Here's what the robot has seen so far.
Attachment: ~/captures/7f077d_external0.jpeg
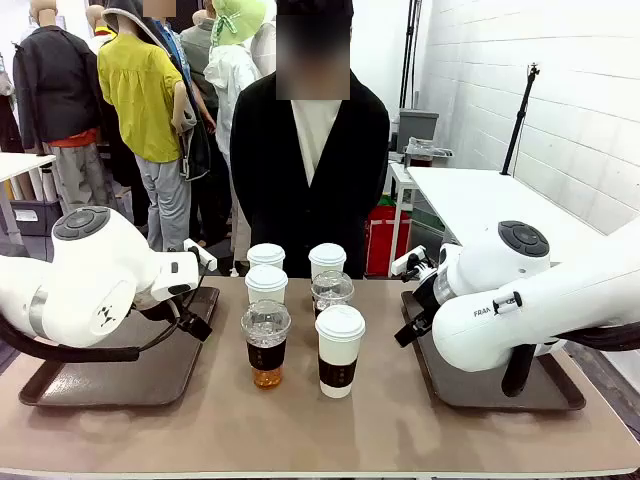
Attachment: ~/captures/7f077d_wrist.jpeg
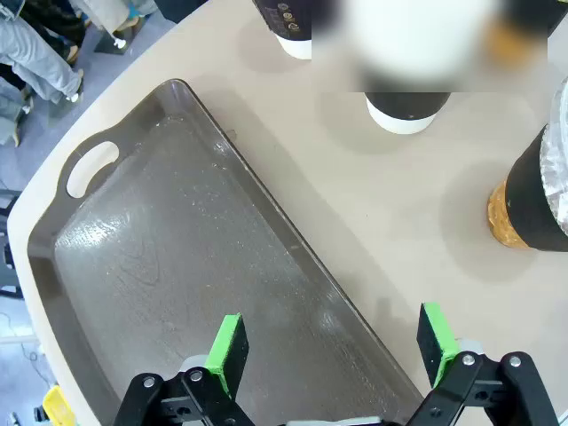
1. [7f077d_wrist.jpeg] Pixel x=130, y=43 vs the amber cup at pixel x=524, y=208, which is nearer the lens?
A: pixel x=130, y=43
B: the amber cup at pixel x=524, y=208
B: the amber cup at pixel x=524, y=208
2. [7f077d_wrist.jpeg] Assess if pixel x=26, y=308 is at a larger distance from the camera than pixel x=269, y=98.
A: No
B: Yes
B: Yes
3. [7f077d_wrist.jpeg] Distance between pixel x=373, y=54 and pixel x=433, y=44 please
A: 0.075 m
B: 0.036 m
B: 0.036 m
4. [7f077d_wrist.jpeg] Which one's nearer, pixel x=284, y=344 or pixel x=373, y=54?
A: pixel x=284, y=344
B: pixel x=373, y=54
B: pixel x=373, y=54
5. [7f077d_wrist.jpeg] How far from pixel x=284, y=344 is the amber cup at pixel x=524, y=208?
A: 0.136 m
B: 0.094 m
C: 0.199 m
C: 0.199 m
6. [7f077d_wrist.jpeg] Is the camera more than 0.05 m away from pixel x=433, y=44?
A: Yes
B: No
A: Yes
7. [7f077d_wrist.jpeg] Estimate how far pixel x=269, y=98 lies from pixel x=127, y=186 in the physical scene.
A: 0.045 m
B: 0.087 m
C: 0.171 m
C: 0.171 m
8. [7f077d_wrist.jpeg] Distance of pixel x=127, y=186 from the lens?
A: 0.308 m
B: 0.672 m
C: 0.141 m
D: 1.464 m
A: 0.308 m
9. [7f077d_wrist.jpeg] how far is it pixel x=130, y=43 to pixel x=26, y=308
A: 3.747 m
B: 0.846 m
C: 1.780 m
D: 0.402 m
C: 1.780 m
